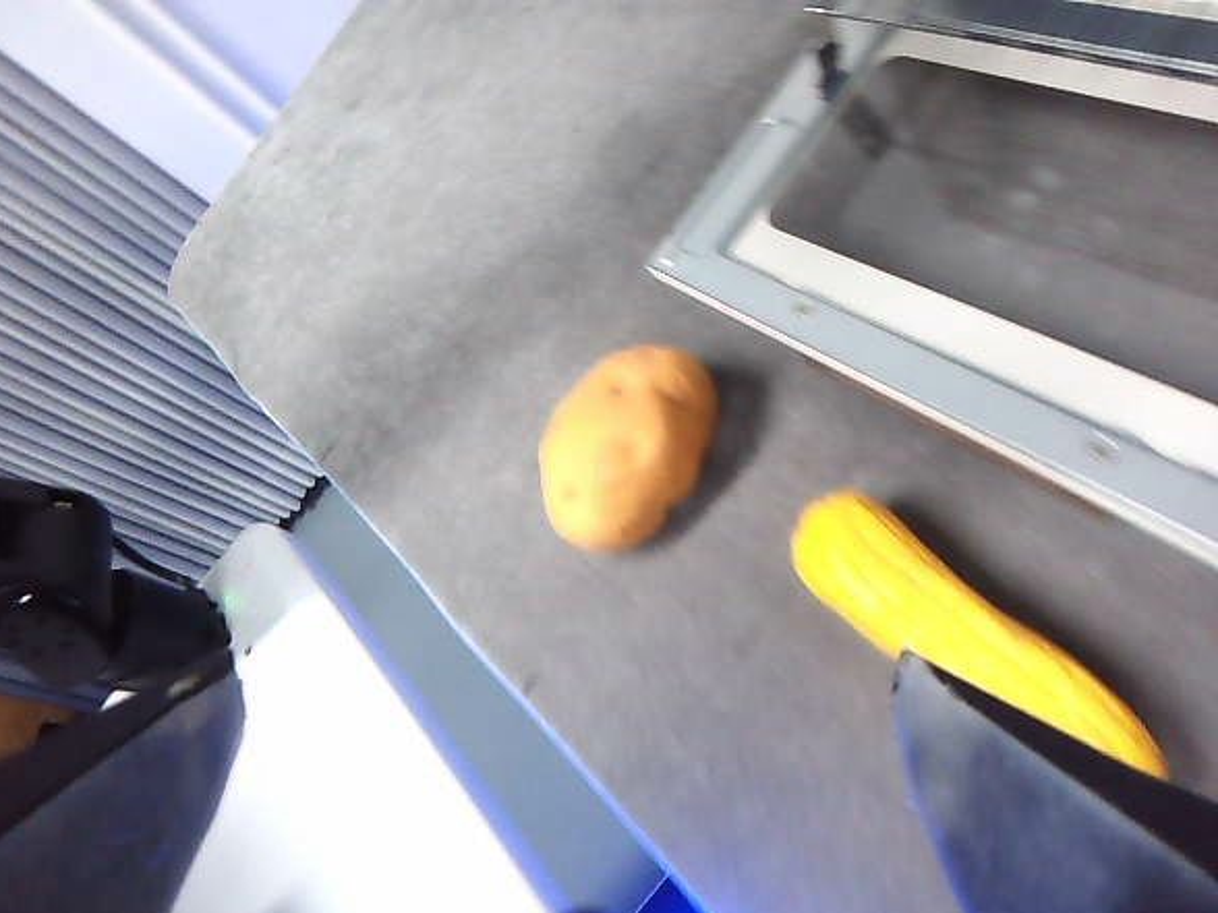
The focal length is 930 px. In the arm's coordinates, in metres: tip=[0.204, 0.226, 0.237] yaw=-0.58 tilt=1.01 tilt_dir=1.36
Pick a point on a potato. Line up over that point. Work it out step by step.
Potato: pixel (628, 444)
Where the gripper would land: (914, 887)
Error right in the image ≈ -0.069 m
Error up in the image ≈ 0.159 m
Image right, in the arm's axes = (cos(yaw), sin(yaw)) = (cos(-0.58), sin(-0.58)) = (0.836, -0.548)
Image up, in the arm's axes = (-sin(yaw), cos(yaw)) = (0.548, 0.836)
Move = error right × image right + error up × image up = -0.069 × (0.836, -0.548) + 0.159 × (0.548, 0.836) = (0.029, 0.171) m
Target = tip + move = (0.204, 0.226) + (0.029, 0.171) = (0.233, 0.397) m
Length of the move = √(0.029² + 0.171²) = 0.173 m
Lined up before the move (within 0.02 m)? 0.173 ≥ 0.02, so no
